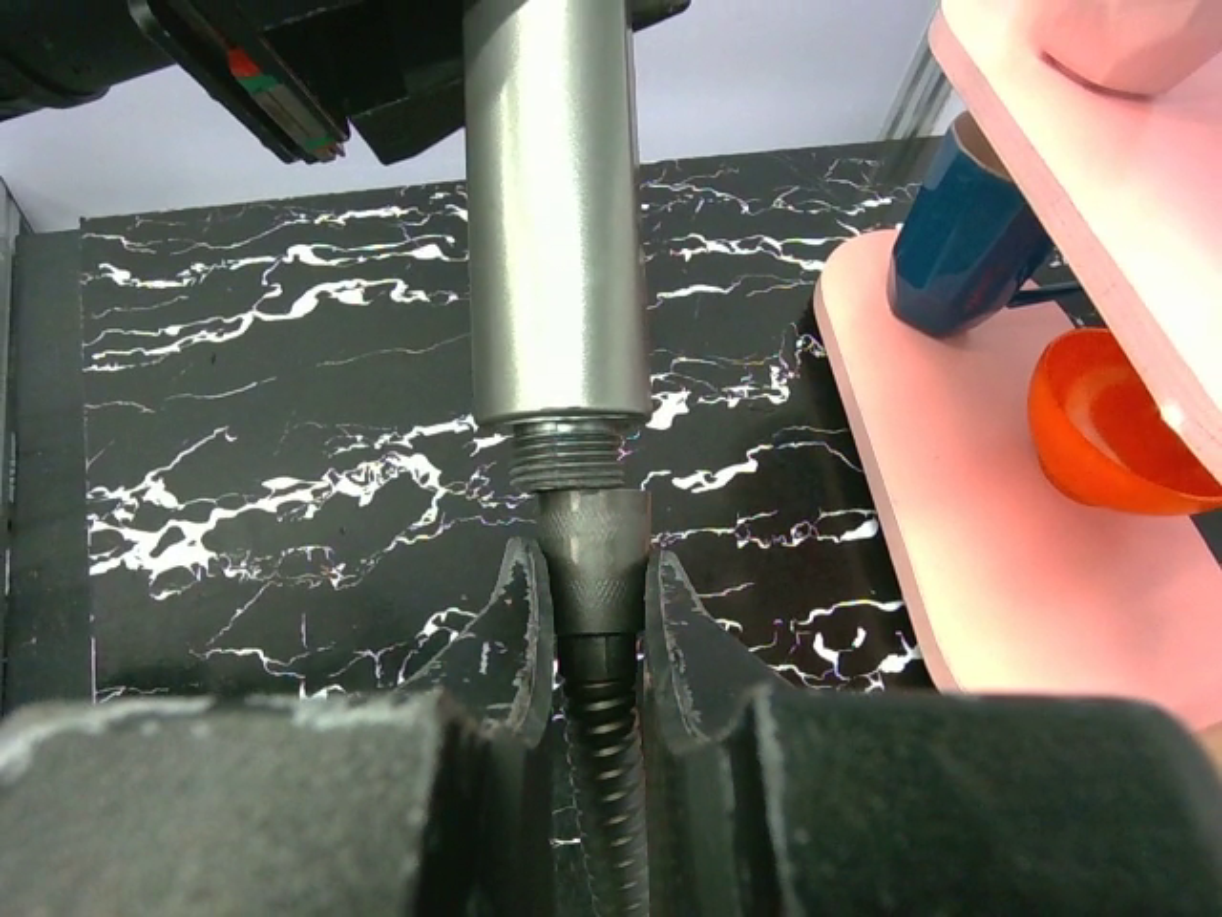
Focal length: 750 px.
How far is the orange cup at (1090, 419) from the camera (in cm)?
36.2
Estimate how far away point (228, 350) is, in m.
0.411
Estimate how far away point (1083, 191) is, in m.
0.268
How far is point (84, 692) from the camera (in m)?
0.297
